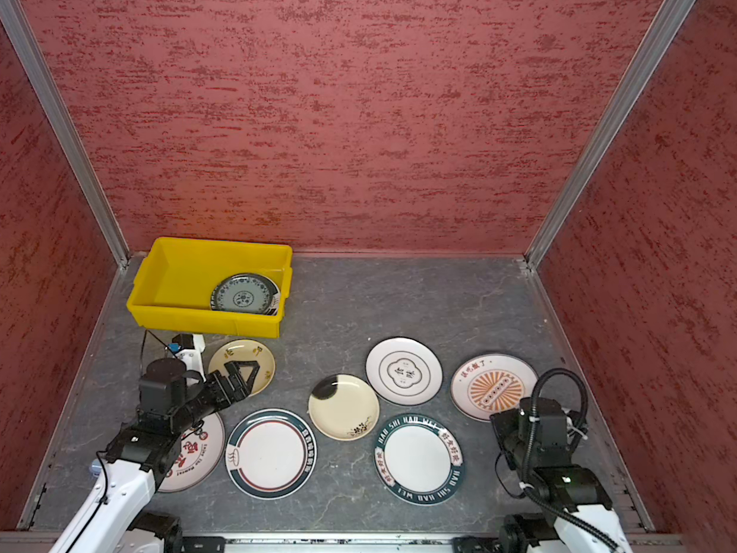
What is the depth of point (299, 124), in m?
0.965
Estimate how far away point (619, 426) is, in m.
0.942
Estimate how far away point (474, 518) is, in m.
0.805
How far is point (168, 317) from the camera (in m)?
1.032
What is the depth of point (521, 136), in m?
1.004
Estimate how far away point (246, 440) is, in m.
0.891
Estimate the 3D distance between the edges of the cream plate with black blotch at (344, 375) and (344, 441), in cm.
14.4
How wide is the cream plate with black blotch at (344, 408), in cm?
15.6
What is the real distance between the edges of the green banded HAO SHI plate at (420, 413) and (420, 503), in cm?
17.9
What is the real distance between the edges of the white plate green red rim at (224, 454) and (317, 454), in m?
0.186
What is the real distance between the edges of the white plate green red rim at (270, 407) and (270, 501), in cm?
18.6
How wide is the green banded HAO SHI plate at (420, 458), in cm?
18.1
